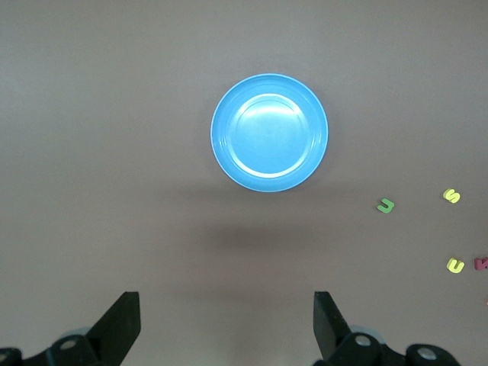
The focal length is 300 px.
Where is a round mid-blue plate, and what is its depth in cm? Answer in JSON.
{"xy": [270, 130], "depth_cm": 51.3}
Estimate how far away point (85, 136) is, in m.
0.541
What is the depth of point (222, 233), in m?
0.561
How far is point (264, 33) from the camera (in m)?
0.489
